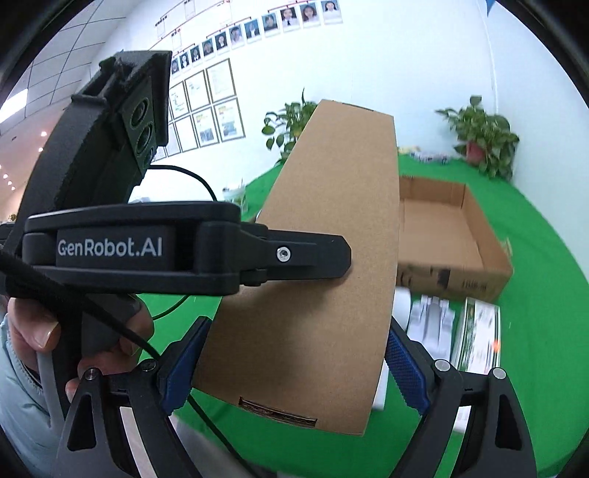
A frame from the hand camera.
How far off is the spot at (352, 350) from the spot at (335, 219), in metres? 0.071
How far off is the spot at (176, 364) from the spot at (474, 270), in metres? 0.350
How far off is the spot at (387, 317) from the spot at (335, 65), in metres? 1.512
Quick sanity check: the spot at (352, 350) more than 0.06 meters out from the camera? Answer yes or no. yes
Please report the distance between the lens and the spot at (387, 317). (in metres) 0.097
